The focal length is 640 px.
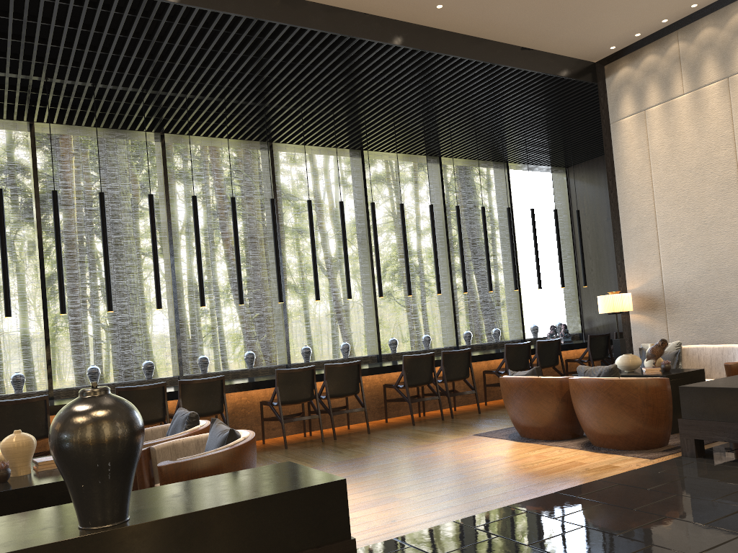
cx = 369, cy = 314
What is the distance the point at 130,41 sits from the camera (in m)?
6.24

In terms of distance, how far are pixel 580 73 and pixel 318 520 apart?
22.6ft

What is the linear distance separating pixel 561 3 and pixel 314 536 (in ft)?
19.2

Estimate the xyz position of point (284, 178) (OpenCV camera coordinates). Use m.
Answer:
(-1.21, -1.95, 9.15)

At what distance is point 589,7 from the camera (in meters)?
6.41

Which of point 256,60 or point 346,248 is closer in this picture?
point 256,60

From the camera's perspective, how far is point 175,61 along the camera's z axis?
248 inches

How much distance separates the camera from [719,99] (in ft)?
21.5

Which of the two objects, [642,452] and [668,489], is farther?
[642,452]

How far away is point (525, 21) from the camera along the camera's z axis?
21.6ft

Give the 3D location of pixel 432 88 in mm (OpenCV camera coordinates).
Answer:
(763, -2699, 7634)

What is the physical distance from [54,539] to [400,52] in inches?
229

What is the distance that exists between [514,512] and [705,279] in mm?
4436

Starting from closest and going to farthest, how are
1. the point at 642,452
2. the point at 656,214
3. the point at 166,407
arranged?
the point at 642,452
the point at 166,407
the point at 656,214

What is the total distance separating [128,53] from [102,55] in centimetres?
48

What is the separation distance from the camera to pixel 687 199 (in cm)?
693

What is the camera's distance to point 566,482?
4.27m

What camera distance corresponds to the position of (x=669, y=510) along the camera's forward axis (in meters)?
3.44

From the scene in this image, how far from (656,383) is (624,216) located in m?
3.28

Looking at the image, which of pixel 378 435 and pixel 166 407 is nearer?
pixel 166 407

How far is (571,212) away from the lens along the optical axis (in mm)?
12063

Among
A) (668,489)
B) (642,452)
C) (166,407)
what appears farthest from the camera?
(166,407)

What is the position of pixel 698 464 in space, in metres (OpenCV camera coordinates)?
(2.26, 1.04, 4.39)
